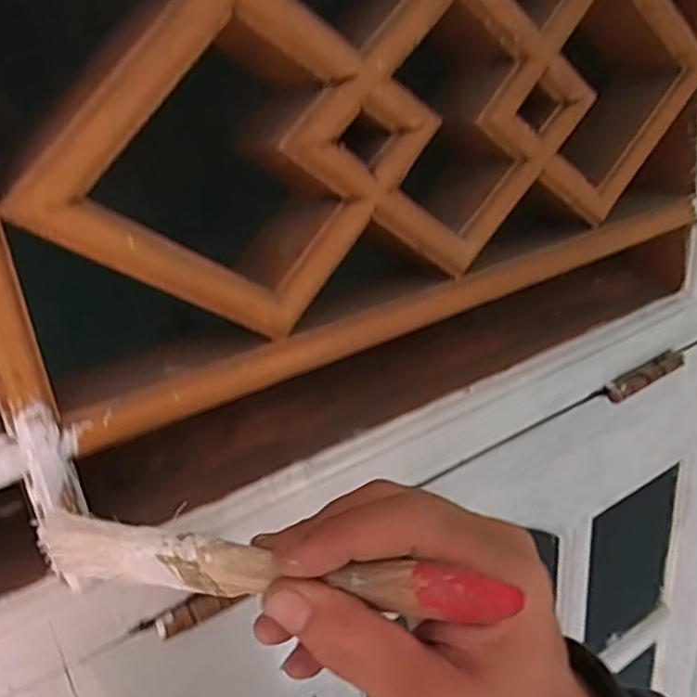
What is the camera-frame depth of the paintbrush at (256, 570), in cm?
22.9
